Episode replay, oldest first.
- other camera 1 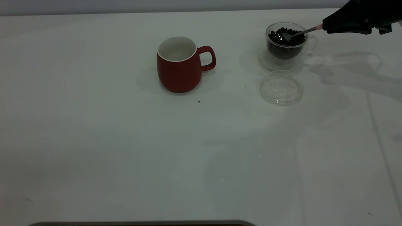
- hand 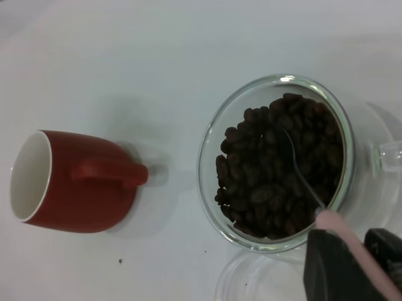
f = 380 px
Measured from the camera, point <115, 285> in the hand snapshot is 35.8 centimeters away.
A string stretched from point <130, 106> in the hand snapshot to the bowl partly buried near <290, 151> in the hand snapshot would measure 24.6 centimeters.
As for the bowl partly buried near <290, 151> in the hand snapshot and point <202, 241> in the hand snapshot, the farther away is point <202, 241> in the hand snapshot.
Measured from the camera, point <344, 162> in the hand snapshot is 16.0 centimeters away.
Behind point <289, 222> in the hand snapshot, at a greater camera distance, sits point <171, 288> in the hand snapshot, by 13.3 centimeters.
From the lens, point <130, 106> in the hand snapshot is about 39.9 centimeters away.
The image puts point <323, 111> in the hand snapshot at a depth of 17.7 centimeters.
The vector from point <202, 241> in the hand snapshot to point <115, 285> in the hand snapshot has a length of 11.3 centimeters.
